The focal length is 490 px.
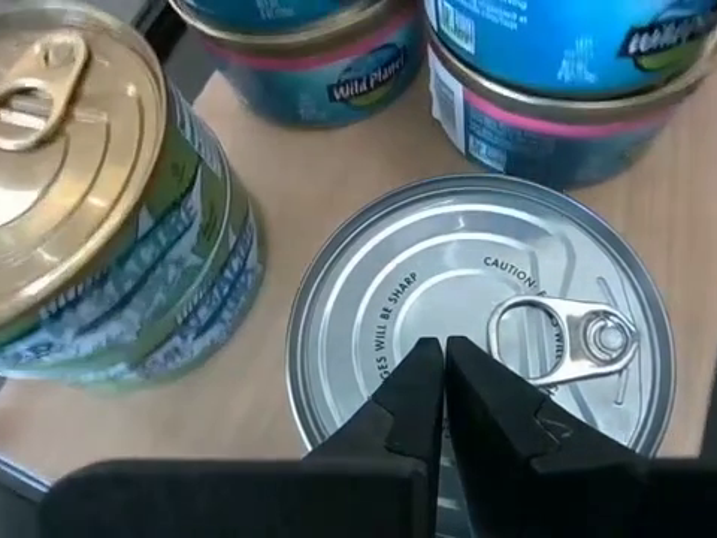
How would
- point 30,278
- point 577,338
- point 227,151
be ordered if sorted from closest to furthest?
1. point 30,278
2. point 577,338
3. point 227,151

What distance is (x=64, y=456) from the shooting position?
0.15 m

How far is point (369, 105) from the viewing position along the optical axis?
174mm

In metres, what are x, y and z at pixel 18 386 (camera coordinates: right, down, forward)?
(-0.109, 0.038, 0.164)

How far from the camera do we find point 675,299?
13.5cm

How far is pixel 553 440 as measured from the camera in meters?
0.06

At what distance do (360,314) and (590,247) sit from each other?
66mm

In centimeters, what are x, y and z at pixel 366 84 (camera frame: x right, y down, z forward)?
(0.3, -6.2, 16.4)

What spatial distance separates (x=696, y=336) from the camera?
0.13 metres

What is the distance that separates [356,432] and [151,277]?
7.1cm

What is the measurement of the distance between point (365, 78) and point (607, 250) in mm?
95

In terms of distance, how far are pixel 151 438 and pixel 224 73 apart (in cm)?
12.3

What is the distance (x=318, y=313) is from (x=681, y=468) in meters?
0.11

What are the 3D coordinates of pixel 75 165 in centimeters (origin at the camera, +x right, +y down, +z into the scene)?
(-6.1, -2.2, 10.9)

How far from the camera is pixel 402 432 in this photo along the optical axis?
0.06 metres

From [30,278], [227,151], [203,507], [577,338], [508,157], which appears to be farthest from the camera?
[227,151]

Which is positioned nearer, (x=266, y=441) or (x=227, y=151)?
(x=266, y=441)

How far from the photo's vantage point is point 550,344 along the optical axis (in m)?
0.12

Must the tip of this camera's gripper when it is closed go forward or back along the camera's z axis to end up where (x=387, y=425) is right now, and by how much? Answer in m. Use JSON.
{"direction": "back", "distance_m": 0.043}

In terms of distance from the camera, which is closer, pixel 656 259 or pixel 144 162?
pixel 144 162

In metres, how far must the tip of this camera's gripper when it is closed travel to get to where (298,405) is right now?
0.04

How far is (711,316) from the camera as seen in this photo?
0.13m

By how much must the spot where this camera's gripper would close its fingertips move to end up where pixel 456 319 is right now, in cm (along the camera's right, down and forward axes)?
(0.7, -0.7, 2.2)

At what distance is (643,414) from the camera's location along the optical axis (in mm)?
115

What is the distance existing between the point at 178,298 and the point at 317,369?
40 mm

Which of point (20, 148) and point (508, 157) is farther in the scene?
point (508, 157)

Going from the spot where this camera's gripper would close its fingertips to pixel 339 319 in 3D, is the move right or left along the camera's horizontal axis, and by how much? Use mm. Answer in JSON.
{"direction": "left", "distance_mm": 25}
